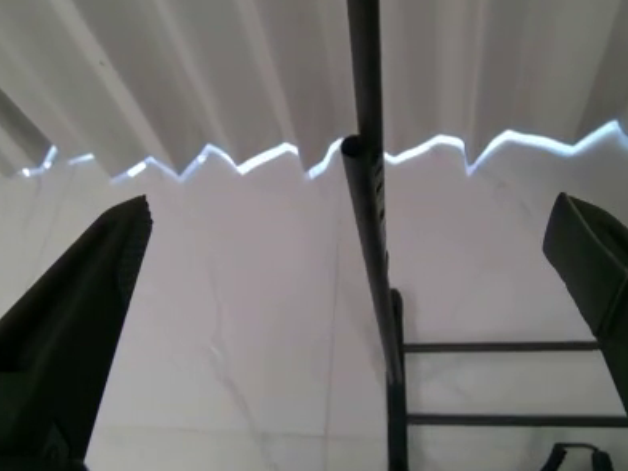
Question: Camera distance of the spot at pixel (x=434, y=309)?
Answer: ~113.2 cm

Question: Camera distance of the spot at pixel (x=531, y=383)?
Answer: ~102.8 cm

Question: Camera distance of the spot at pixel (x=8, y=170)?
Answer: ~151.2 cm

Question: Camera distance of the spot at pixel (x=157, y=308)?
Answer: ~123.6 cm

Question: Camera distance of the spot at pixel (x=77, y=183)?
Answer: ~145.7 cm

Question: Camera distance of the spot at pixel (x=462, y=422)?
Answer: ~100.9 cm

